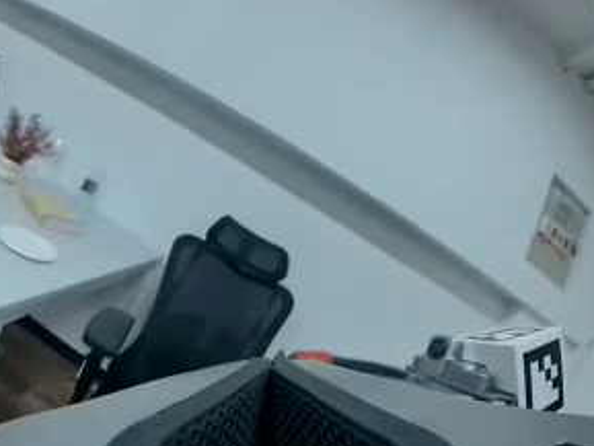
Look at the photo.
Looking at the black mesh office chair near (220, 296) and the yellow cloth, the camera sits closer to the yellow cloth.
